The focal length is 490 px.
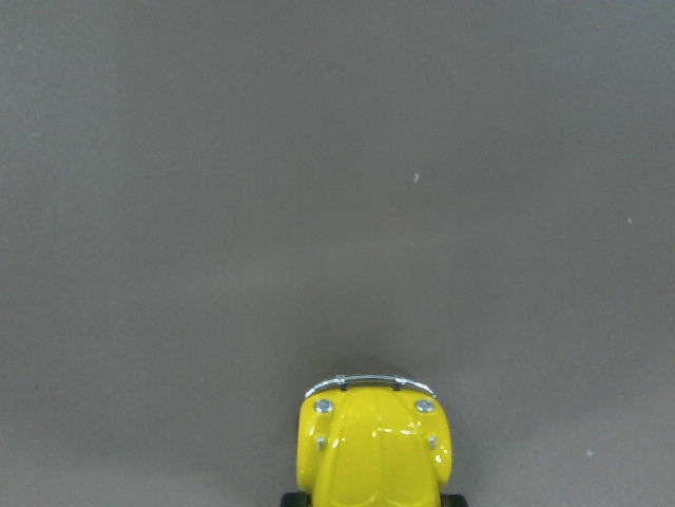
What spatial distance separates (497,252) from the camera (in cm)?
18.5

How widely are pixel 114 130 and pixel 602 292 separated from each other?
0.194 meters

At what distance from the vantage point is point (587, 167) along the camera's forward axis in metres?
0.193

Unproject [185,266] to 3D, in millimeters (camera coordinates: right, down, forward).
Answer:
(-54, 4, 175)

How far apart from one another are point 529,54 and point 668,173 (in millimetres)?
73

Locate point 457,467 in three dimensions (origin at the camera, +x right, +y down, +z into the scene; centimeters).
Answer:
(4.3, 7.5, 17.4)

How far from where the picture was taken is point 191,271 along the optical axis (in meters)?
0.175

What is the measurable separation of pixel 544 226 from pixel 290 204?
0.098 m

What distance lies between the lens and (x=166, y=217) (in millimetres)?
177

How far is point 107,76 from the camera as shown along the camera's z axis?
18.3 cm

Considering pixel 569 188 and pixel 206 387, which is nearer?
pixel 206 387

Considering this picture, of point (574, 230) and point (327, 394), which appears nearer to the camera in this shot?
point (327, 394)

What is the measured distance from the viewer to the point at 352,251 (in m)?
0.181

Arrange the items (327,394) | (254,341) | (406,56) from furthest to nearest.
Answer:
1. (406,56)
2. (254,341)
3. (327,394)

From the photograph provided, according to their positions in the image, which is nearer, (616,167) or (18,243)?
(18,243)

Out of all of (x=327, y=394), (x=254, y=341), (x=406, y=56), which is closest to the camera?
(x=327, y=394)

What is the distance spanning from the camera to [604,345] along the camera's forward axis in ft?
0.610

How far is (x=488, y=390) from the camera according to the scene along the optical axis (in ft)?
0.588

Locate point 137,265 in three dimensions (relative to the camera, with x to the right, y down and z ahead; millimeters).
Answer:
(-71, 4, 174)

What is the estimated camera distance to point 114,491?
6.40 inches

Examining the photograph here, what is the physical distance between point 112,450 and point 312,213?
106mm

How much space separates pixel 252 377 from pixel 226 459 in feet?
0.094

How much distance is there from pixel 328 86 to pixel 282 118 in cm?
2.2
